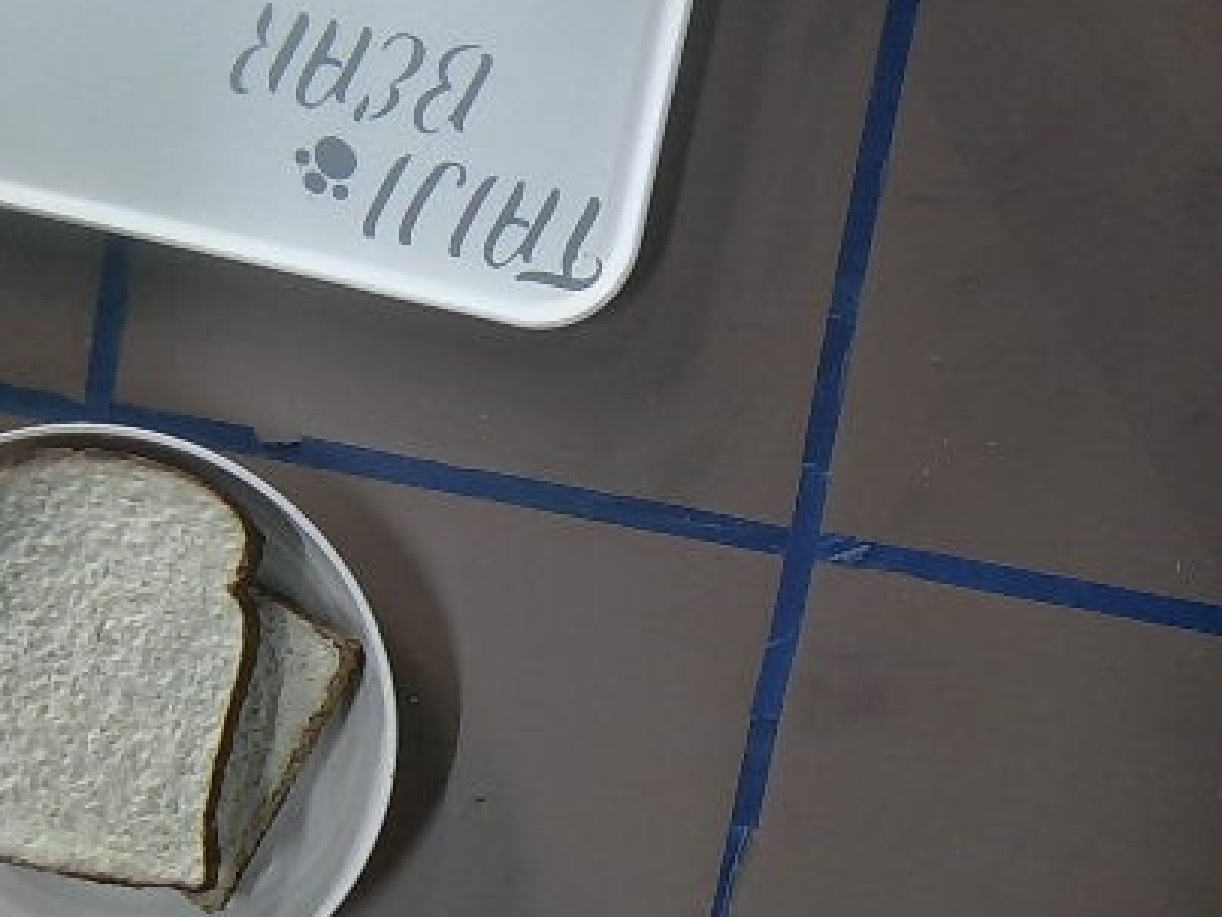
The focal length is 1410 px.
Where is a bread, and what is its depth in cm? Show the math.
Location: (77, 646)
Endpoints: (37, 864), (115, 454)
Size in pixels = sqrt((115 - 37)^2 + (864 - 454)^2) = 417 px
True size ≈ 13.5 cm
Distance = focal length * true size / size in pixels = 1410 * 13.5 / 417 = 45.6 cm
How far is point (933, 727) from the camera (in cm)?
49.3
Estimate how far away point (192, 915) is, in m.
0.502
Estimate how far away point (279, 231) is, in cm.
47.4
